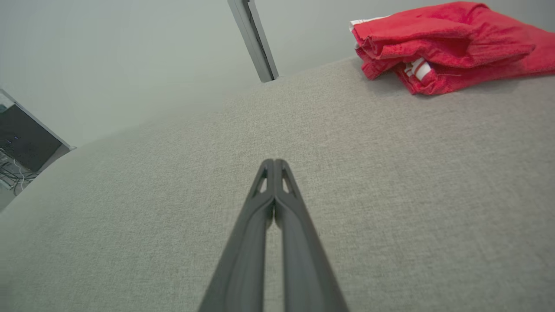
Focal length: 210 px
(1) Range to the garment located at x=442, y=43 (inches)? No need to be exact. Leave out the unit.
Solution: 8
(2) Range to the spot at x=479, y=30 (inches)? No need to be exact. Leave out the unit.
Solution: 8
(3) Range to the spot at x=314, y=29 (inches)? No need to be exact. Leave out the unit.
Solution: 24
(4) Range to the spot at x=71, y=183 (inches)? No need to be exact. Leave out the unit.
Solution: 15
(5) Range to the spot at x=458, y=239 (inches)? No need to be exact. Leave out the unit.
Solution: 5
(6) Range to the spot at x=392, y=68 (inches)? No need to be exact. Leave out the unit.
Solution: 12
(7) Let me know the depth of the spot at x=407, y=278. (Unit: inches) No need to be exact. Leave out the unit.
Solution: 5
